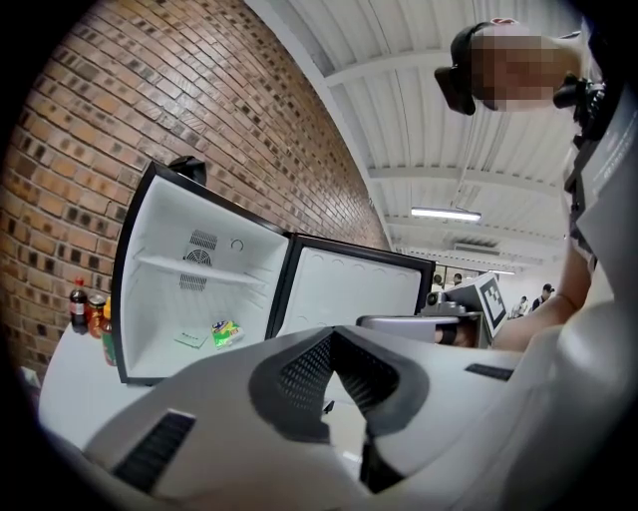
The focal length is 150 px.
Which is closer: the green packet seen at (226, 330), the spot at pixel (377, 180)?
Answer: The green packet seen at (226, 330) is the nearer one.
